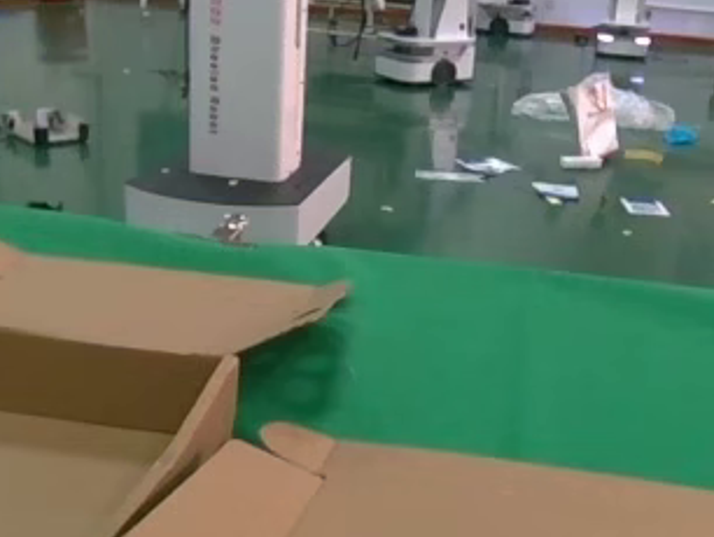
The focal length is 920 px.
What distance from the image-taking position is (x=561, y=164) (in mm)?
4036

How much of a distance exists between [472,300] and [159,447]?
295mm

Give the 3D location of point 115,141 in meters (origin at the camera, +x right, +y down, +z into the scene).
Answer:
(-1.087, -0.576, 4.148)

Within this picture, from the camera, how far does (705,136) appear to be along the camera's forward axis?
4657 mm

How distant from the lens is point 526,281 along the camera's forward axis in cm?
75.5

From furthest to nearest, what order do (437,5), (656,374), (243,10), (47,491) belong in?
(437,5), (243,10), (656,374), (47,491)

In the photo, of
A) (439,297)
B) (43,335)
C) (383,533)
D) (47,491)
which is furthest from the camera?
(439,297)

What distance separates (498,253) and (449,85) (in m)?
2.660

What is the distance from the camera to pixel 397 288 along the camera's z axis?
2.381ft

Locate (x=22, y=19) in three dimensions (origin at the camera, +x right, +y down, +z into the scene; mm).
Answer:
(-2489, -1853, 6812)

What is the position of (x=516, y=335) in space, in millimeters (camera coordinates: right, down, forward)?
(115, 48, 658)

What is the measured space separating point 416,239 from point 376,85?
2558 mm

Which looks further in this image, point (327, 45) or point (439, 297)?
point (327, 45)

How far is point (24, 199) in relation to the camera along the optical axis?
11.024 feet

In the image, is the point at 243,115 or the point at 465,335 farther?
the point at 243,115

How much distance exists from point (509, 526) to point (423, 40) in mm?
4989

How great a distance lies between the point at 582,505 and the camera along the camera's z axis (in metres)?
0.456

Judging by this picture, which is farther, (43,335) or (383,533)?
(43,335)

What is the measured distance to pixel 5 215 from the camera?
83.0 centimetres

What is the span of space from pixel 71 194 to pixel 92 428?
10.108ft

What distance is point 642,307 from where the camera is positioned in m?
0.714

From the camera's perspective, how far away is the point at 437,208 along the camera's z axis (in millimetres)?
3399

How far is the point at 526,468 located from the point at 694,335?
0.247 metres
